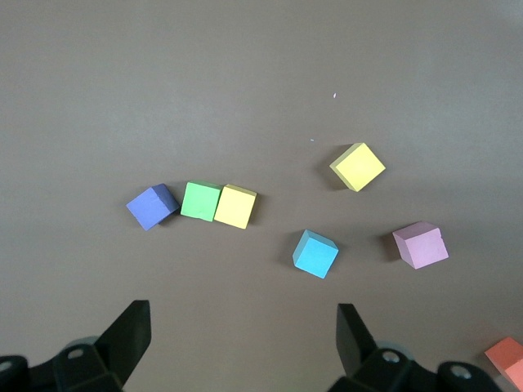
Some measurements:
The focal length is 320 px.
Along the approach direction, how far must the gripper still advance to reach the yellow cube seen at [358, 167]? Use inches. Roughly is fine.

Approx. 15 inches.

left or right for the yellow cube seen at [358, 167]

Right.

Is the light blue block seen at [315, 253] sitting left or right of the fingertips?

Right.

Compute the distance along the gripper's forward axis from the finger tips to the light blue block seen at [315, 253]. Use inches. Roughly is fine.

Approx. 16 inches.

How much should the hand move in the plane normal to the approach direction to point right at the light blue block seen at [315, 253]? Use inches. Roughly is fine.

Shift 4 inches right and 3 inches down.

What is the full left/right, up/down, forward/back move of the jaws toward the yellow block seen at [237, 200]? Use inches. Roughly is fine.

1 inch left, 1 inch up, 16 inches forward.

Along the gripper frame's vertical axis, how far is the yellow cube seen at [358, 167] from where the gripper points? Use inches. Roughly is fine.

3 inches up.

